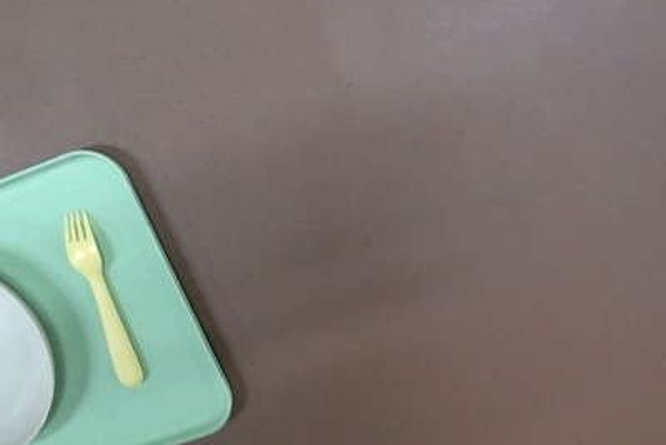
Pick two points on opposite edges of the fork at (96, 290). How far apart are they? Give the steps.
True size ≈ 15.8 cm
Endpoints: (69, 213), (131, 386)
Size in the image = √((131 - 69)² + (386 - 213)²) = 184 px
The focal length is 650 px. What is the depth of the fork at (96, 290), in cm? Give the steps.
Distance = focal length × true size / size in the image = 650 × 15.8 / 184 = 55.8 cm
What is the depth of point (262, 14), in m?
0.489
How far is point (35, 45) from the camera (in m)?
0.496
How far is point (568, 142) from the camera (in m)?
0.513
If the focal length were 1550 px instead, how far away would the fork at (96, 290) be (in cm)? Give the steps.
Distance = focal length × true size / size in the image = 1550 × 15.8 / 184 = 133.1 cm
